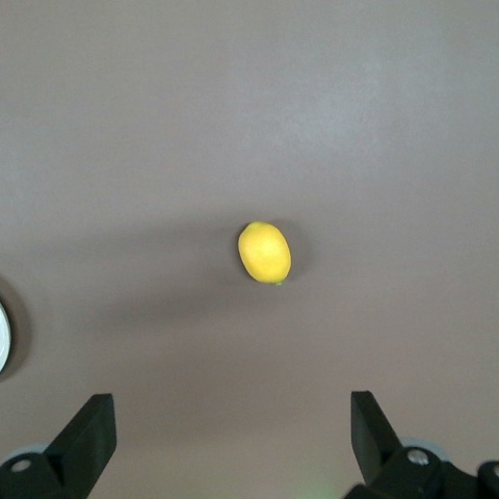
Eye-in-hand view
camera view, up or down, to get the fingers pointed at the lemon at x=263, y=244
Up, in its own frame.

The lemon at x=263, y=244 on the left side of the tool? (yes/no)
no

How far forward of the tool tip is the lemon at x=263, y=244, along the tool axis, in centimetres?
35.3 cm from the fingertips.

